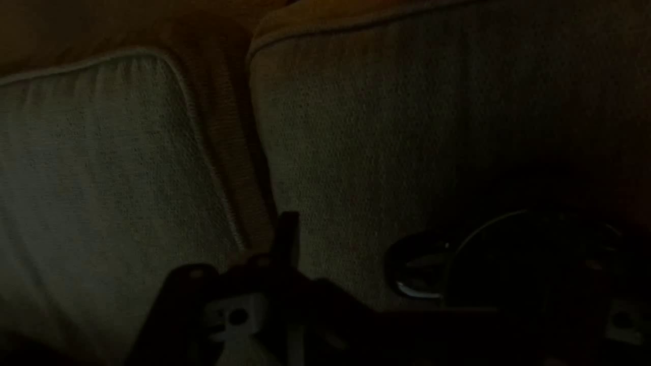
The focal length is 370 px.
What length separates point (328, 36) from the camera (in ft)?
0.815

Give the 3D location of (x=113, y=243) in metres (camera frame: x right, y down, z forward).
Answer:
(-0.185, 0.051, 0.322)

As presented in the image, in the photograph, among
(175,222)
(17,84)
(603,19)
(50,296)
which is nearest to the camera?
(603,19)

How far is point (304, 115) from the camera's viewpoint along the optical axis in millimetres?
257

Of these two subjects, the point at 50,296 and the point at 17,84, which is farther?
the point at 50,296

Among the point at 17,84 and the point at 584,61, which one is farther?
the point at 17,84

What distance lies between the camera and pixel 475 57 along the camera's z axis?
0.211m

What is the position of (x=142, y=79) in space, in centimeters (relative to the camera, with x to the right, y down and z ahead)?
(-12.9, -7.4, 26.0)

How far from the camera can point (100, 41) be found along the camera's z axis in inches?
11.74

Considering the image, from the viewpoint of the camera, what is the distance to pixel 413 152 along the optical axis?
23.6 cm

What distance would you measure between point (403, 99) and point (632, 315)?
156mm

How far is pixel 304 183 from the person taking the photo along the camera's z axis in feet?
0.894

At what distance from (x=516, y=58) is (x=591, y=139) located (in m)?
0.059

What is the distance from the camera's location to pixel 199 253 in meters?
0.296

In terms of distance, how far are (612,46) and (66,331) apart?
53.1cm

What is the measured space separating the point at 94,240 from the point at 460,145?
0.312 m

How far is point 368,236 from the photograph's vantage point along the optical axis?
26.5cm

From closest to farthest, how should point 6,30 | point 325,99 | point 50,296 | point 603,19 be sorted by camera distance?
point 603,19 → point 325,99 → point 50,296 → point 6,30

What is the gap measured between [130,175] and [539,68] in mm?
283

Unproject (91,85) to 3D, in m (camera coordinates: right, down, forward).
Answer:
(-0.180, -0.075, 0.283)

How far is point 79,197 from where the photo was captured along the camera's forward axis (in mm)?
314

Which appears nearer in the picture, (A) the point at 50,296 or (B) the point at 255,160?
(B) the point at 255,160

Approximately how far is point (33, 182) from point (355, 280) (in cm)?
29.6
